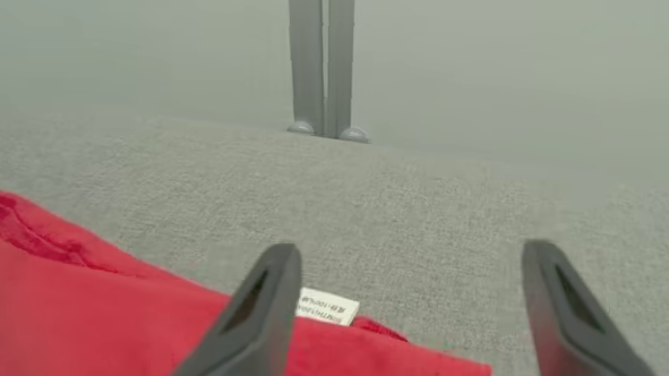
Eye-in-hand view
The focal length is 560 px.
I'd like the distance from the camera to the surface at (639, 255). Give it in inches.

11.4 in

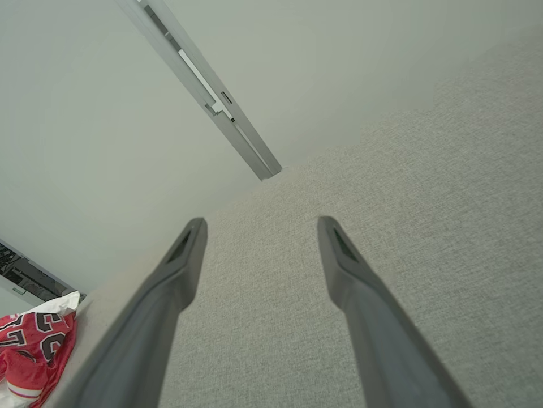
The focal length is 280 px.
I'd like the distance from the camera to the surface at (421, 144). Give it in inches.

12.4 in

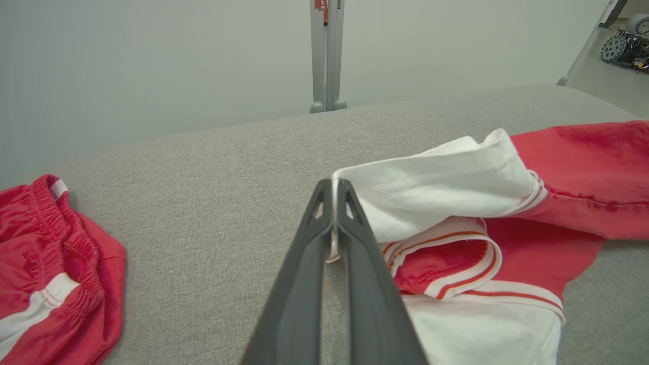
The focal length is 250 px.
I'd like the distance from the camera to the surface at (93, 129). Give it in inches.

22.6 in

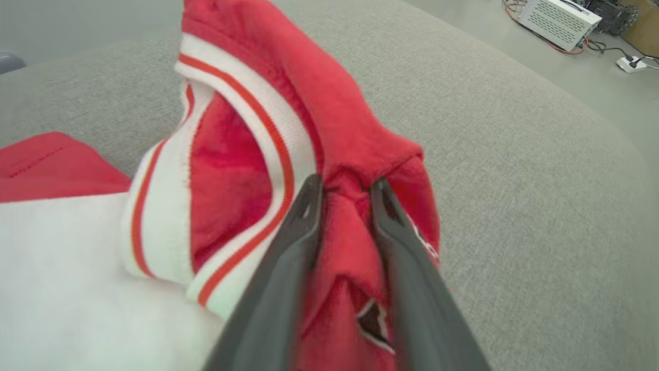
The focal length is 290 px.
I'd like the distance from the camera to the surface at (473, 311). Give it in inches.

6.2 in

